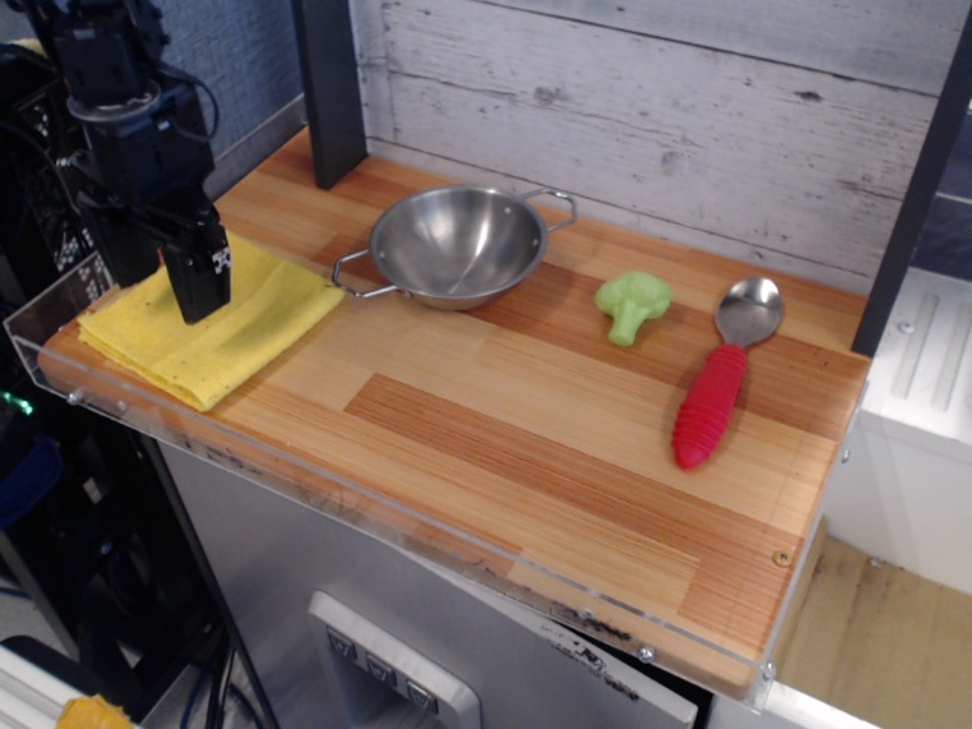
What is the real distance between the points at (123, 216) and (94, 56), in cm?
9.3
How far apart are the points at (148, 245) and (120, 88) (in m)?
0.112
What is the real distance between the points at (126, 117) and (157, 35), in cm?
4.3
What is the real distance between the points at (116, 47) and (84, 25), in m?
0.015
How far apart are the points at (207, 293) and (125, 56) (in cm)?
11.9
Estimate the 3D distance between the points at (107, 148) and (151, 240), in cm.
8.2
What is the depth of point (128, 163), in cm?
41.7
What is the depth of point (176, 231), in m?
0.442
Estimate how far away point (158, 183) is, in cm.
43.4
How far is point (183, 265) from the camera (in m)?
0.432
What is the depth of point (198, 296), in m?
0.448
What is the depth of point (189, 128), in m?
0.436
